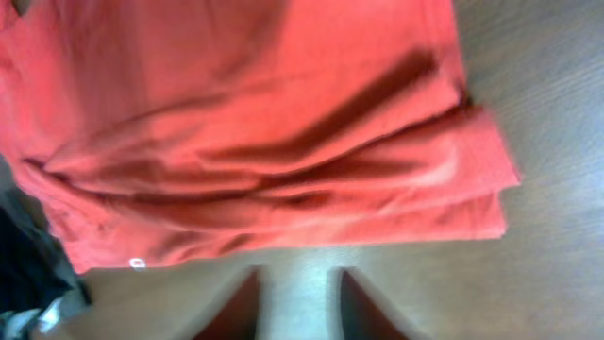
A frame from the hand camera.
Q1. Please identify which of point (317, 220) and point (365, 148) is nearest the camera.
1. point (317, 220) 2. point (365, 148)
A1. 2. point (365, 148)

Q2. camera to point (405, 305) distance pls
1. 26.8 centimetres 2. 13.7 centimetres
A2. 1. 26.8 centimetres

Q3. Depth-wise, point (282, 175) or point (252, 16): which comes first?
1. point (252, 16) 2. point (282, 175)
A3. 1. point (252, 16)

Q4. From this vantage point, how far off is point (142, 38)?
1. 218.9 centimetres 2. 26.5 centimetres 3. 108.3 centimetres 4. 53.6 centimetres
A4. 2. 26.5 centimetres

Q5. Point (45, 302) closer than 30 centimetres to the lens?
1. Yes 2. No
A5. 2. No

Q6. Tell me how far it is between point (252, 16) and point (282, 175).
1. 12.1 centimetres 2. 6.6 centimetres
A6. 1. 12.1 centimetres

